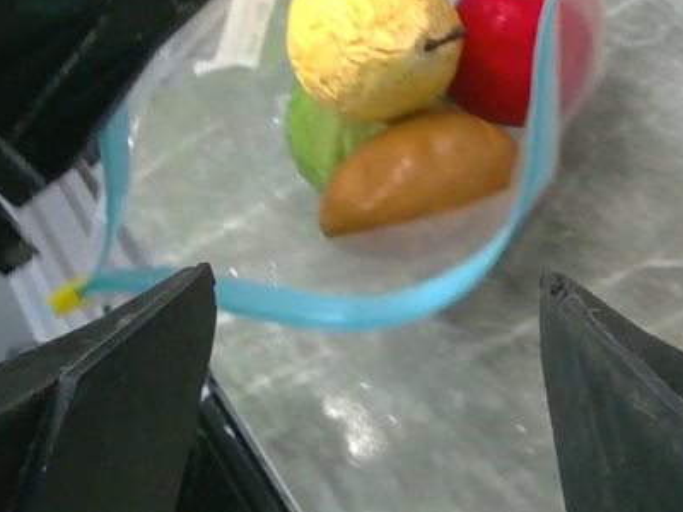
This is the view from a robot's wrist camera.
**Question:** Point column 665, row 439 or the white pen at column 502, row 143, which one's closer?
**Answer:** white pen not visible

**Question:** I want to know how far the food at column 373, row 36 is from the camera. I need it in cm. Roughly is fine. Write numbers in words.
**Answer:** twenty-seven centimetres

